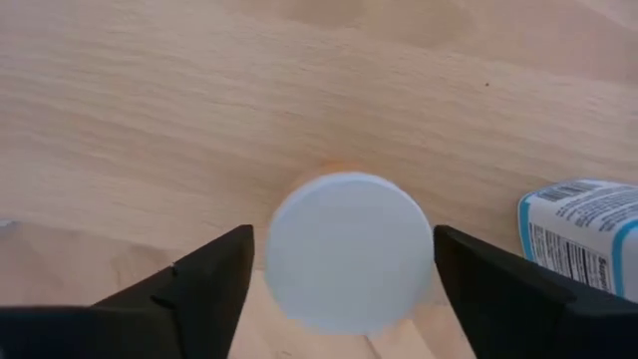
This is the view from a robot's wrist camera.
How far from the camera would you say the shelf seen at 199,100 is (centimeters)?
Maybe 14.8 centimeters.
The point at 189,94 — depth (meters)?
0.148 meters, roughly.
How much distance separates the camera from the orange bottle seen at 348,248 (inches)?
About 3.2 inches.
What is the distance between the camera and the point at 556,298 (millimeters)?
It's 60 millimeters away.
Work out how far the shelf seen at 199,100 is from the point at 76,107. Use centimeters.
Best guess: 5.9 centimeters.
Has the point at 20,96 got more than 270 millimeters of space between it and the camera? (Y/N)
N
